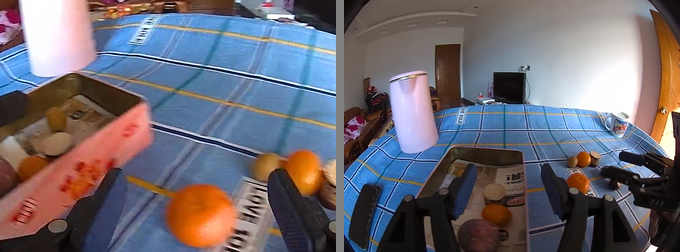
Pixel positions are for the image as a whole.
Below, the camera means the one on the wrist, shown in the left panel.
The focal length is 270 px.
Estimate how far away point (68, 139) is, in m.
0.23
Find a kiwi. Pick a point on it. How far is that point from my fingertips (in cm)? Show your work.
Where the fingertips would meet: pixel (198, 177), depth ≈ 12.9 cm
Kiwi: pixel (265, 164), depth ≈ 21.9 cm
Ahead = object depth - fingertip depth = 21.9 - 12.9 = 9.0 cm
Right of the fingertips ≈ 5.8 cm
Down from the fingertips ≈ 1.6 cm
Distance = √(ahead² + right² + down²) = √(9.0² + 5.8² + 1.6²) = 10.8 cm
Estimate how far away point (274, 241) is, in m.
0.17
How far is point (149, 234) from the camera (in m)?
0.18
